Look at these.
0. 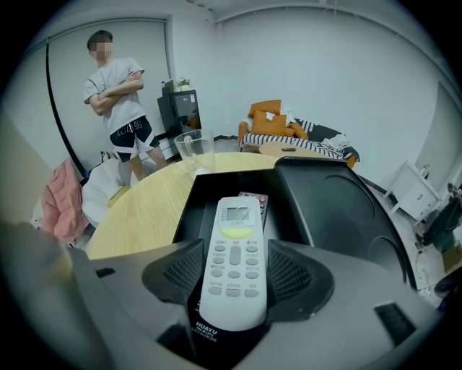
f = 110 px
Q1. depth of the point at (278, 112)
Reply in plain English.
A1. Along the camera's viewing axis, the point at (278, 112) is 1415 mm out.

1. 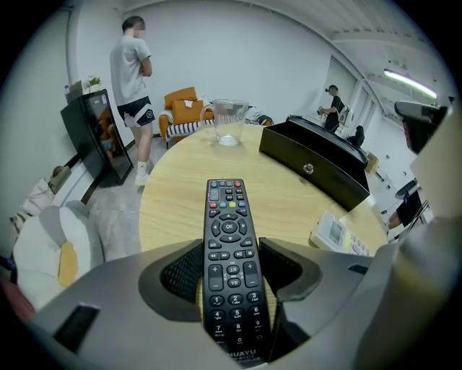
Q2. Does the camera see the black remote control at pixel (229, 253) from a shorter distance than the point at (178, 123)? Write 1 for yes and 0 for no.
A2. 1

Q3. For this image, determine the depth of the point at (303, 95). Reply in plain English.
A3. The point at (303, 95) has a depth from the camera of 1723 mm.

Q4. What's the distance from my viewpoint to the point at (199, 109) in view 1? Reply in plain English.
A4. The depth of the point at (199, 109) in view 1 is 1485 mm.

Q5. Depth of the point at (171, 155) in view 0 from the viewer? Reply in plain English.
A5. Measured from the camera, the point at (171, 155) in view 0 is 1774 mm away.

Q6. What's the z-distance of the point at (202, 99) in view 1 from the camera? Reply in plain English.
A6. From the lens, the point at (202, 99) in view 1 is about 1564 mm away.

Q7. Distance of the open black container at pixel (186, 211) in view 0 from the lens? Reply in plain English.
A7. The open black container at pixel (186, 211) in view 0 sits 127 mm from the camera.

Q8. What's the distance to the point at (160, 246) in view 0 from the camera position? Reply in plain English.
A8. The range from the camera to the point at (160, 246) in view 0 is 140 mm.

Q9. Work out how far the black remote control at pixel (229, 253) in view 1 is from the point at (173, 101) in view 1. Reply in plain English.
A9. The black remote control at pixel (229, 253) in view 1 and the point at (173, 101) in view 1 sit about 1919 mm from each other.

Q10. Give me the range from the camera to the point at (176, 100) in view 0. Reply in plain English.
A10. The z-distance from the camera to the point at (176, 100) in view 0 is 997 mm.

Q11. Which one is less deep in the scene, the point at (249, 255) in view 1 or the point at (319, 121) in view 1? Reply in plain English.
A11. Of the point at (249, 255) in view 1 and the point at (319, 121) in view 1, the camera is closer to the point at (249, 255) in view 1.

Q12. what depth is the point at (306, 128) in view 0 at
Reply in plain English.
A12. The z-distance from the camera to the point at (306, 128) in view 0 is 1467 mm.

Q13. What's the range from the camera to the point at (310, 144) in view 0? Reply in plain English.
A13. The camera sees the point at (310, 144) in view 0 at a depth of 1313 mm.

